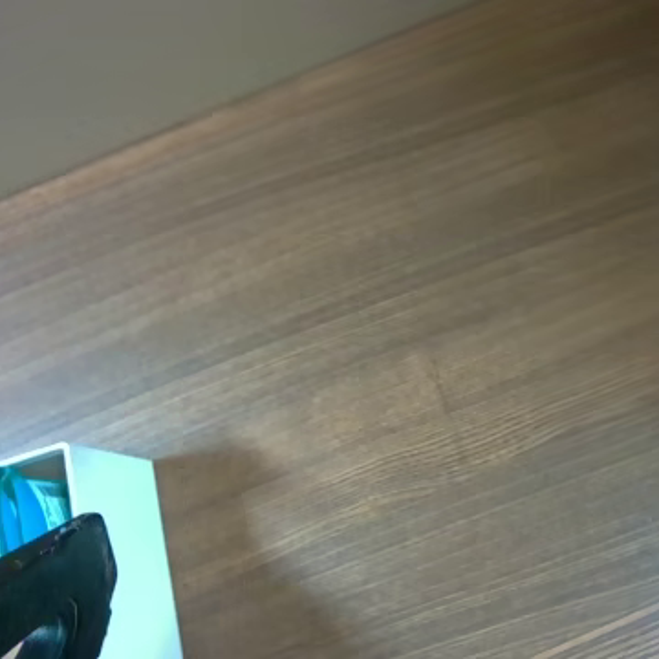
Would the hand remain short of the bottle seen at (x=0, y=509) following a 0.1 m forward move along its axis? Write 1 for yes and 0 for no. 1
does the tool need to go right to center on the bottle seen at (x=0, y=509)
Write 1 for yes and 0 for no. 0
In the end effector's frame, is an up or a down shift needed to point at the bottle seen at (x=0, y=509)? down
